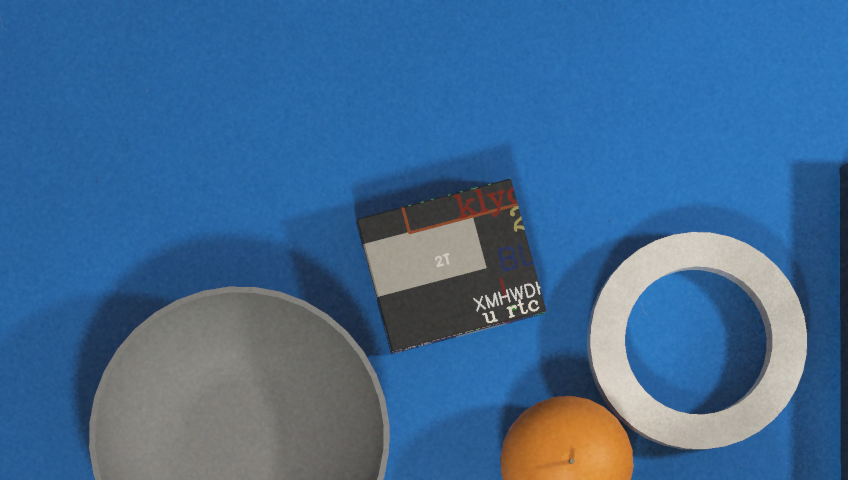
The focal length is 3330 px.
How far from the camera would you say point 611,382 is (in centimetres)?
170.2

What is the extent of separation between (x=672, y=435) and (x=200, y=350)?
0.808 ft

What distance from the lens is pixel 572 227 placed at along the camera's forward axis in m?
1.732

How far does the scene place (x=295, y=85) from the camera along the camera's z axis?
173.4 cm

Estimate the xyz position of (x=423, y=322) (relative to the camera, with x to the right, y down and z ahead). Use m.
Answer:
(0.000, 0.042, 1.696)

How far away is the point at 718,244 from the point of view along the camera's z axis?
1.709 metres

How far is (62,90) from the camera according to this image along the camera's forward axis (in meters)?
1.731

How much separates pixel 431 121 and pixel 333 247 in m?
0.083

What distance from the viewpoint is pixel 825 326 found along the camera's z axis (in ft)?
5.680

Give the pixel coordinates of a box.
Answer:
(450, 266)

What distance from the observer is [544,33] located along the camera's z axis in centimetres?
174.0

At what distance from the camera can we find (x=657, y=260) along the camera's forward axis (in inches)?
67.23

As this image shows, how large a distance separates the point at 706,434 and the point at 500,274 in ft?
0.438

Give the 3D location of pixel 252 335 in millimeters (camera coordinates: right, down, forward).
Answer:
(-88, 49, 1711)

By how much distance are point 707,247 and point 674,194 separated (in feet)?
0.134
